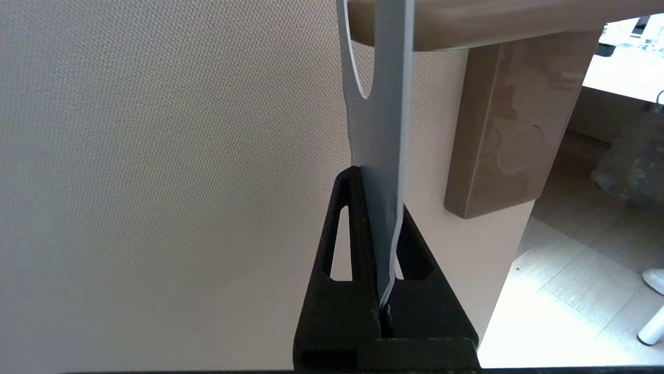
Relative to the camera, point x=610, y=150 sits at a depth of 1501 millimetres.
The distance from the camera to the lever located at x=493, y=24 is 100 millimetres.
Seen from the camera, point x=647, y=119 lies at a depth of 1369 millimetres.
The camera is separated from point x=257, y=236 by 207 millimetres.
Taking point x=240, y=289 as the reference, point x=577, y=270 is farther away by 1015 millimetres.
Of point x=611, y=295 and point x=511, y=242, the camera is farther from point x=611, y=295.
